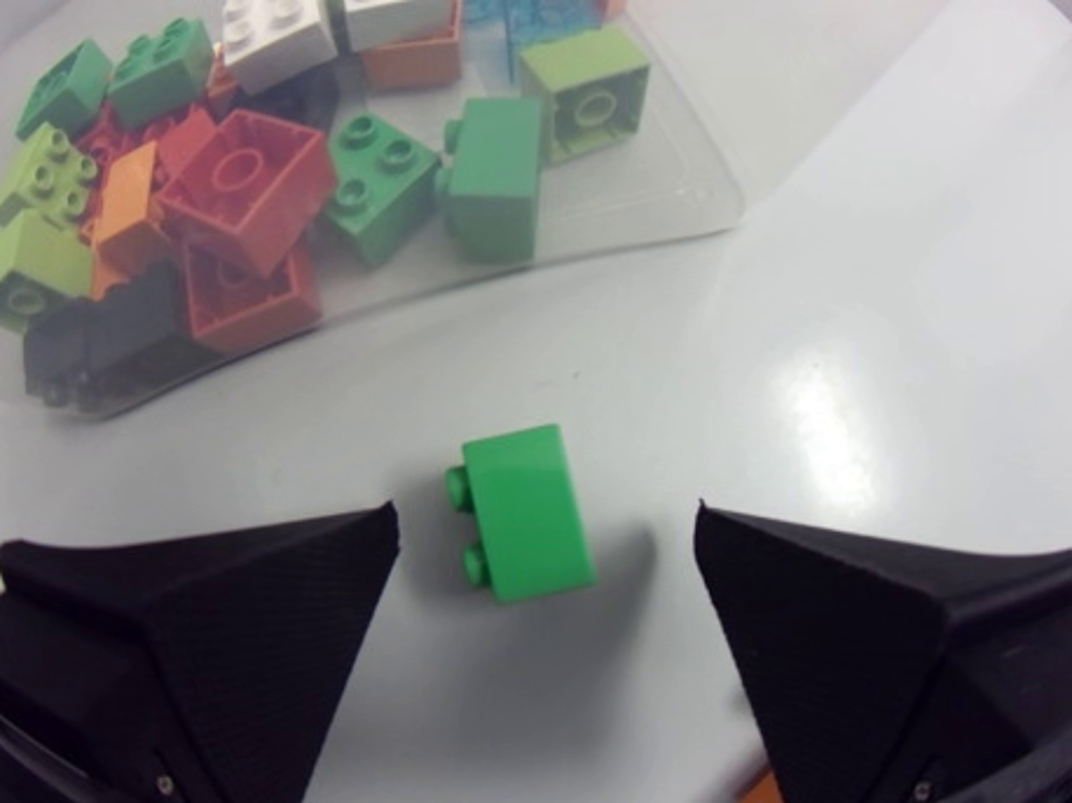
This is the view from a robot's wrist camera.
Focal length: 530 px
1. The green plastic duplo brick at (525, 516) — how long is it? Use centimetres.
3.1 centimetres
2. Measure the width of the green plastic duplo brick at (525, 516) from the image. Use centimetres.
1.9 centimetres
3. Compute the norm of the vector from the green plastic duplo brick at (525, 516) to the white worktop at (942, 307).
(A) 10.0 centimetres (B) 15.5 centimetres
(B) 15.5 centimetres
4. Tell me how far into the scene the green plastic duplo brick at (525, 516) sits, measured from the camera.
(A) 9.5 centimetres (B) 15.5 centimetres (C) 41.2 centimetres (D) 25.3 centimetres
(A) 9.5 centimetres
